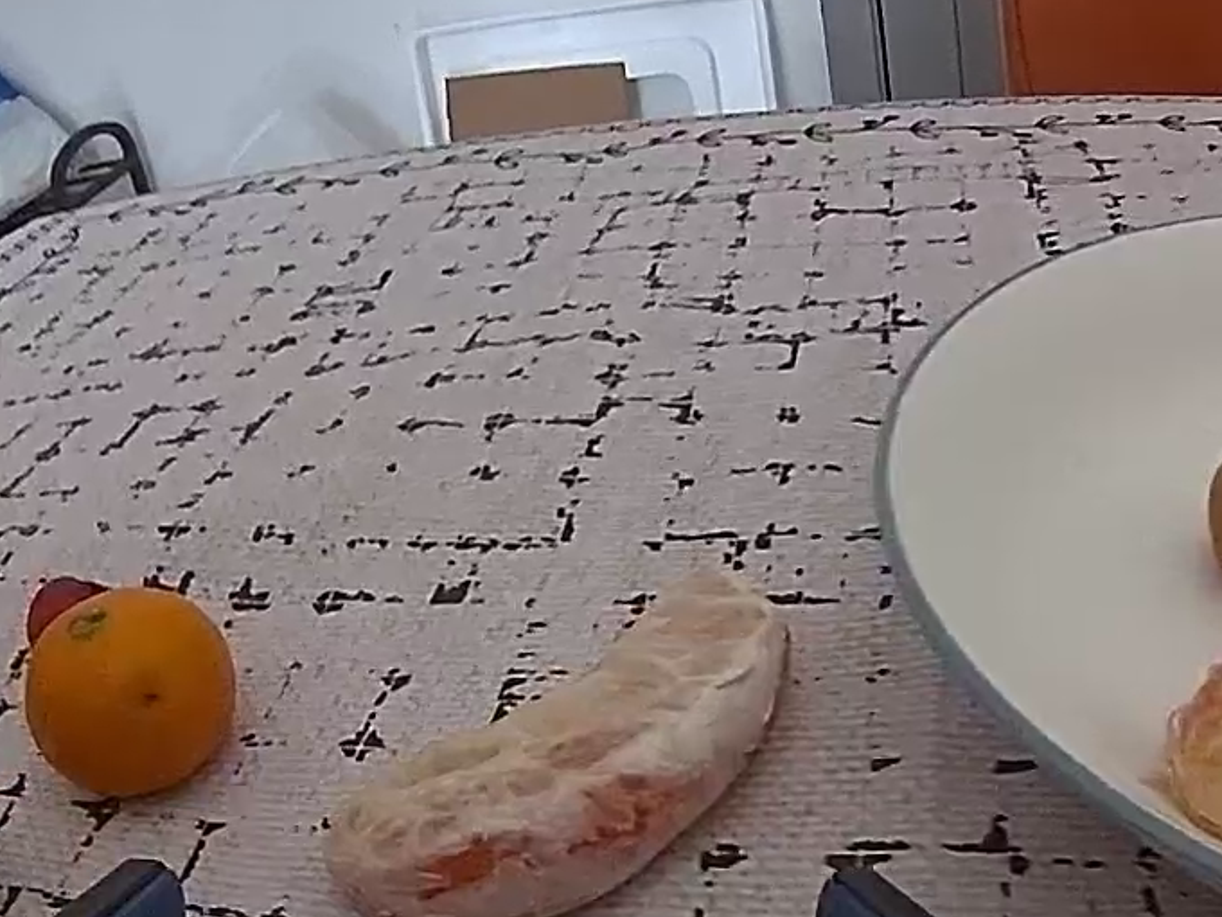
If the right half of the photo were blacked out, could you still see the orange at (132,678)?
yes

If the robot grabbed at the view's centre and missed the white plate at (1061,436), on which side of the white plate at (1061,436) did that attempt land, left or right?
left

